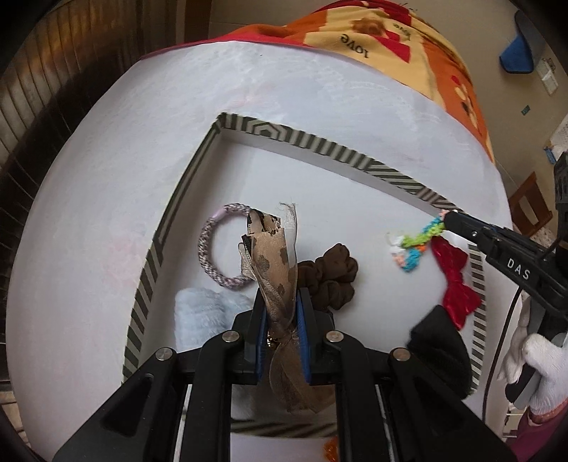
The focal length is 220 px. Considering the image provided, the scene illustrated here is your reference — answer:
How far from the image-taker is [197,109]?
195mm

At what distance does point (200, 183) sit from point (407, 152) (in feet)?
0.797

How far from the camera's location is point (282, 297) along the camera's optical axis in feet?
0.354

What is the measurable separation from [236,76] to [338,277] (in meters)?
0.242

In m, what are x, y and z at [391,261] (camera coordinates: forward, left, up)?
(0.193, -0.104, -0.022)

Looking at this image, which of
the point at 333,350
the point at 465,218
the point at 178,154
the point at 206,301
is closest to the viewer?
the point at 333,350

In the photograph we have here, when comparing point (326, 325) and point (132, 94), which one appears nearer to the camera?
point (326, 325)

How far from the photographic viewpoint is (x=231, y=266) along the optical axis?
155 mm

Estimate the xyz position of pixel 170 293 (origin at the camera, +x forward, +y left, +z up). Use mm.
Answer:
(134, 78, -38)

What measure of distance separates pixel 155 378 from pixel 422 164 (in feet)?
1.072

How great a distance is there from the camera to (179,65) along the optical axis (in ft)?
0.636

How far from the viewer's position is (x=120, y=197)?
0.493 feet

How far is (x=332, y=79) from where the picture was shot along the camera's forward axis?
21.7 cm

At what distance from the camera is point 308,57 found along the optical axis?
0.695 feet

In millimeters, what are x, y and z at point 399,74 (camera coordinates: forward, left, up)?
(234, -182, 258)

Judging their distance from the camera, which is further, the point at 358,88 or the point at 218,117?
the point at 358,88

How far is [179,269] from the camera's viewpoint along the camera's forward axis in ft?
0.467

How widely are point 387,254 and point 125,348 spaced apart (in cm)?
22.1

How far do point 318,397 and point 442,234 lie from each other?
0.245m

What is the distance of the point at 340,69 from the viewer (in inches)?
8.62

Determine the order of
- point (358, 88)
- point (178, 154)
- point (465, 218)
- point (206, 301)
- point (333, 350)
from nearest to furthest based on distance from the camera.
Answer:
point (333, 350), point (206, 301), point (465, 218), point (178, 154), point (358, 88)

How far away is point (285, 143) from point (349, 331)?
0.173 metres

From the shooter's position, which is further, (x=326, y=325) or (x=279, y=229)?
(x=279, y=229)
